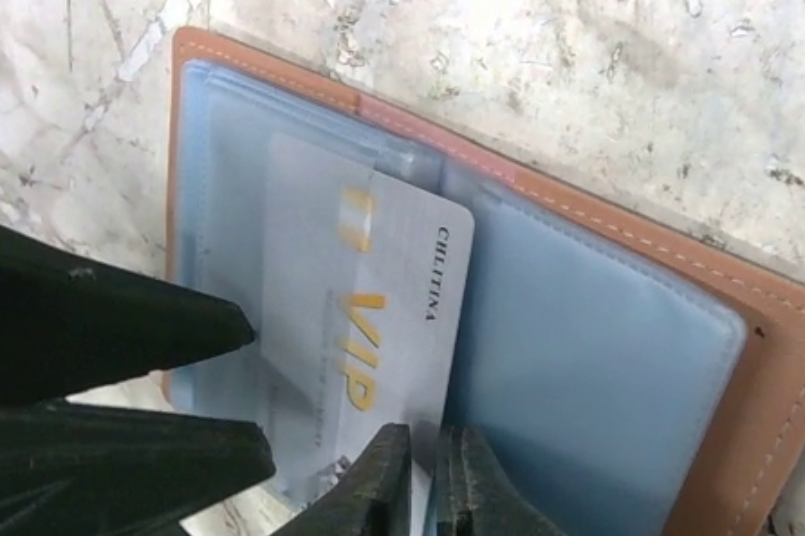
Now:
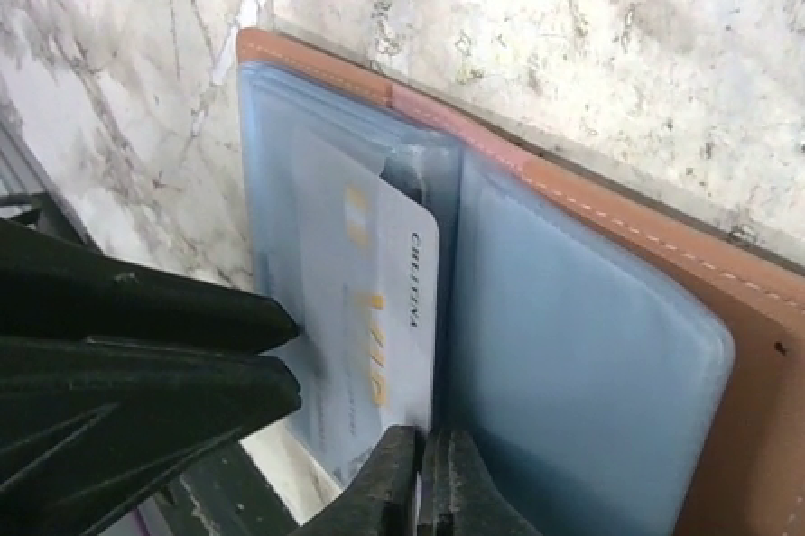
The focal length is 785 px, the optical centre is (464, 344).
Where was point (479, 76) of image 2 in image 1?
[454, 93]
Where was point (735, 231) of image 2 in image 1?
[706, 239]
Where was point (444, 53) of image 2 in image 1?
[417, 69]
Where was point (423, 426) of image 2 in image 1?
moved
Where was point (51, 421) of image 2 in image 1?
moved
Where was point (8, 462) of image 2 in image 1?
moved
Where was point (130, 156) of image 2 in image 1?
out of view
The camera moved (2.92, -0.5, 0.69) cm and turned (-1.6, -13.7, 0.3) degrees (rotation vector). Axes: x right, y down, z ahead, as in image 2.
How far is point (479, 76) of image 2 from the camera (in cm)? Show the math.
Match in image 1: (454, 93)
Lens distortion: small
Without the rotation = (454, 93) rotated by (1.6, 13.7, -0.3) degrees = (644, 61)
Disparity in x = 644 − 479 = 165 px
Pixels from centre = 644 − 464 = 180 px
Depth = (focal length × move right − pixels from centre × move ahead) / disparity = (785 × 2.92 − 180 × 0.69) / 165 = (2292.2 − 124.2) / 165 = 2168 / 165 = 13.1 cm
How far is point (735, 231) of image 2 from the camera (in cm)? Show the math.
Match in image 1: (706, 239)
Lens distortion: small
Without the rotation = (706, 239) rotated by (1.6, 13.7, -0.3) degrees = (934, 201)
Disparity in x = 934 − 735 = 199 px
Pixels from centre = 934 − 464 = 470 px
Depth = (focal length × move right − pixels from centre × move ahead) / disparity = (785 × 2.92 − 470 × 0.69) / 199 = (2292.2 − 324.3) / 199 = 1967.9 / 199 = 9.9 cm
